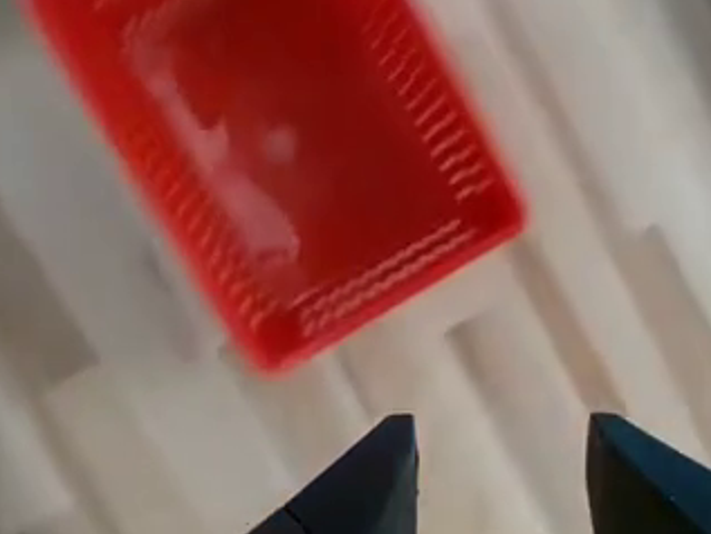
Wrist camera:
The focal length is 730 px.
Looking through the camera, point (613, 48) is about 325 mm away.
As for point (111, 333) and point (682, 463), the farther away is point (111, 333).
As far as I can tell, point (196, 337) is 330 mm from the camera.
The range from the camera to point (30, 384) is 329 mm.
In this image, the depth of point (481, 234) is roughly 288 mm.
Between point (682, 463) and point (481, 234), the distance is 210 mm.
